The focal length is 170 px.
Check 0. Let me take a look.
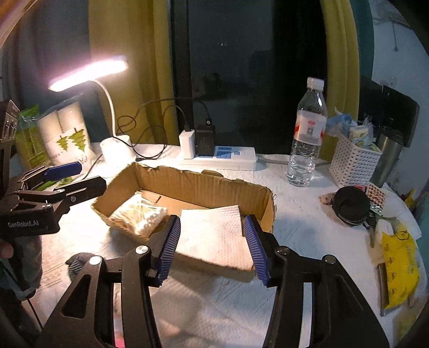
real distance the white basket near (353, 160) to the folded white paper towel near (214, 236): 326 mm
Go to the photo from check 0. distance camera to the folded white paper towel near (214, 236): 237 mm
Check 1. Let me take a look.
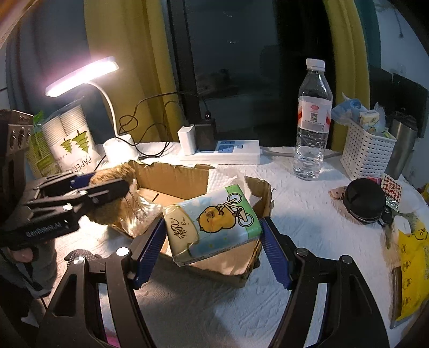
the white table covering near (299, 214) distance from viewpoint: 232 mm
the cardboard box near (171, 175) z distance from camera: 269 mm
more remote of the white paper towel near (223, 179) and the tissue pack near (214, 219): the white paper towel
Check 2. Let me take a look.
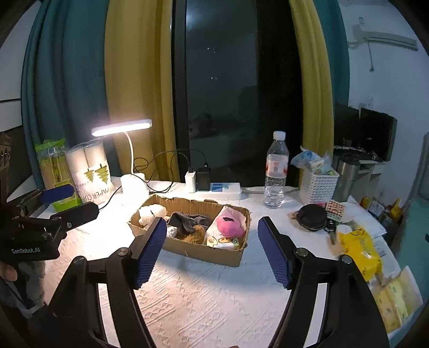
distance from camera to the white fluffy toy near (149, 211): 365 mm
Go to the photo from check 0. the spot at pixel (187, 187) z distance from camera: 282 mm
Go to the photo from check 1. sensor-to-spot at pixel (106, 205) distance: 131 mm
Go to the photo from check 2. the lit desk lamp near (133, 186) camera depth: 522 mm
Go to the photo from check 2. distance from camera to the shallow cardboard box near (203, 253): 295 mm
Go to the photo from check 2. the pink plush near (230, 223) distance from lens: 330 mm
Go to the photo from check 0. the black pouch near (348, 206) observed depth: 221 mm
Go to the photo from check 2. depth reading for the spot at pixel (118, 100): 531 mm
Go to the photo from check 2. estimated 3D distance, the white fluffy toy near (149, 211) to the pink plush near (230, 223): 189 mm
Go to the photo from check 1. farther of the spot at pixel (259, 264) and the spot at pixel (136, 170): the spot at pixel (136, 170)
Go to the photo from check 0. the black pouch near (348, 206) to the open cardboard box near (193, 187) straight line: 288 mm
